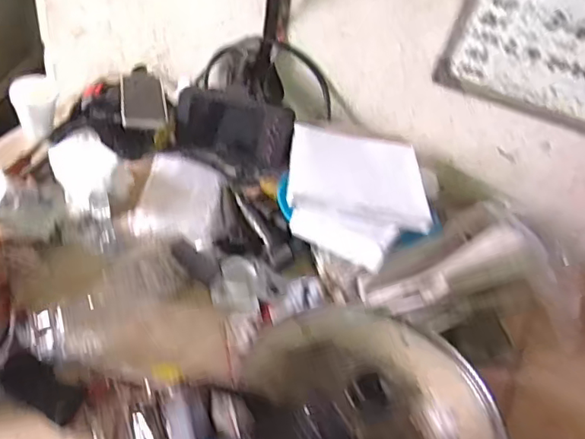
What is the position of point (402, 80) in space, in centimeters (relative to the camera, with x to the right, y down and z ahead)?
(17.1, -22.5, 96.1)

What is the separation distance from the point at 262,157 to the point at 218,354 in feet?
1.294

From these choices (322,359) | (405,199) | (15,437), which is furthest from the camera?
(405,199)

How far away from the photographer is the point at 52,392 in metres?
0.631

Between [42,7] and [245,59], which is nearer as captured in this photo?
[245,59]

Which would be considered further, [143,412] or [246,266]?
[246,266]

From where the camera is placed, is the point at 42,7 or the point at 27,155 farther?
the point at 42,7

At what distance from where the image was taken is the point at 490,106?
93.0 centimetres

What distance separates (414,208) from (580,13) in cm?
32.0

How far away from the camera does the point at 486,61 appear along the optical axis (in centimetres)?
88.7

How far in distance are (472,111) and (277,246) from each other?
0.373 metres

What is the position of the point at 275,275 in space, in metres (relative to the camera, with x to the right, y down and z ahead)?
(-0.030, 0.084, 0.865)

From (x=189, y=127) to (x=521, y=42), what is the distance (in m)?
0.535

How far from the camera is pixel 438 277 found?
75.4 centimetres

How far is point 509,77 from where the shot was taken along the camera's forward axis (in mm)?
889

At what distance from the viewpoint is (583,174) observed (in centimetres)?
94.7

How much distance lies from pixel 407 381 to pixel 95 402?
394mm

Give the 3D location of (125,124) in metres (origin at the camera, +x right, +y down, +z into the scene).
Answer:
(-0.299, -0.170, 0.978)

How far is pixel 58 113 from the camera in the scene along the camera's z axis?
3.512 feet

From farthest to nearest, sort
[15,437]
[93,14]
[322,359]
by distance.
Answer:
[93,14] → [322,359] → [15,437]

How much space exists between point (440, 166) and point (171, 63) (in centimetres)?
56.0

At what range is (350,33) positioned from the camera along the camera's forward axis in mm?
954

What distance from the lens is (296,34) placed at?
3.230 feet
